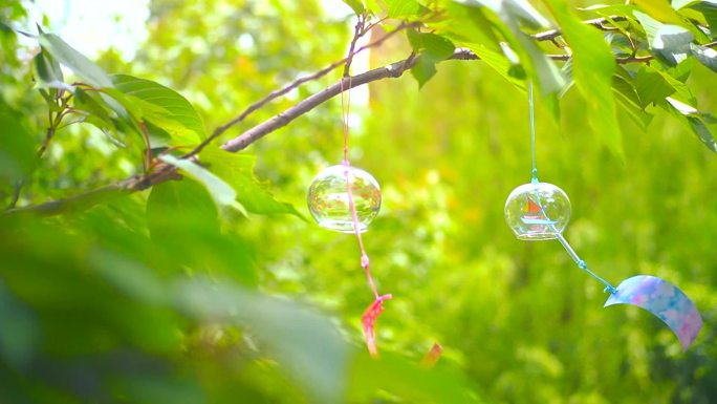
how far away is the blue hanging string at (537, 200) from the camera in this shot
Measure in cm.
165 cm
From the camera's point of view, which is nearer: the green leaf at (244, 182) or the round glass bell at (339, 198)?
the green leaf
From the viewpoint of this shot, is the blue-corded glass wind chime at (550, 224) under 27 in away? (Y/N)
N
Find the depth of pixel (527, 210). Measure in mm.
1659 mm
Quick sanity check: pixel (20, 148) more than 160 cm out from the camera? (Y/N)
N
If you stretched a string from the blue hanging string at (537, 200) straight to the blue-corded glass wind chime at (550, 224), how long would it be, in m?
0.03 m
